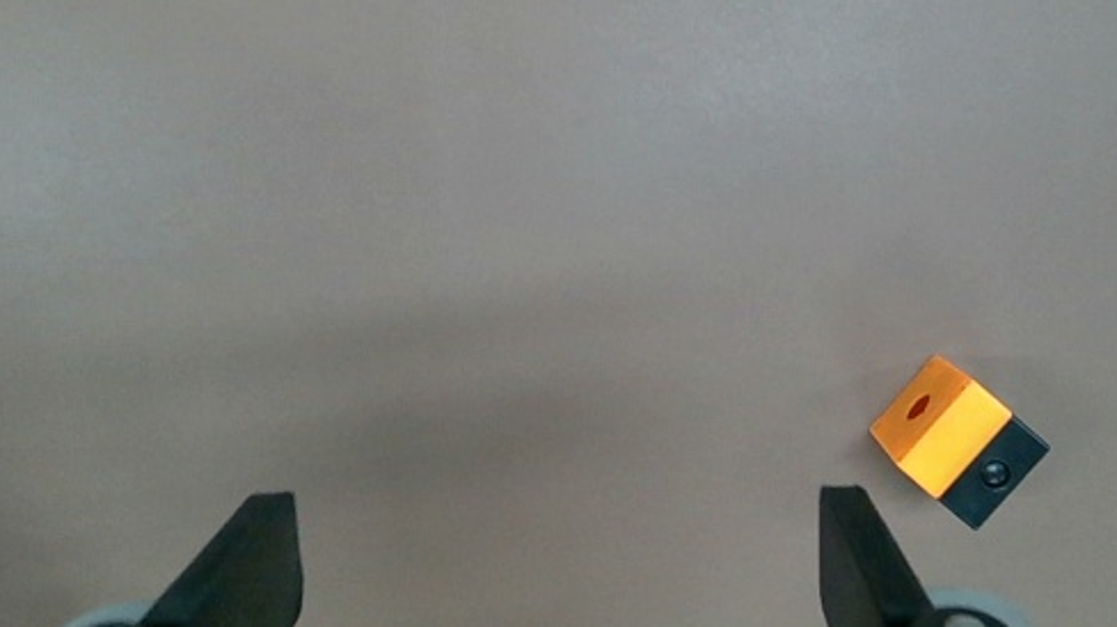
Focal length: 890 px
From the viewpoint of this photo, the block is 54.0 centimeters away.
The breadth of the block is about 8.8 centimeters.
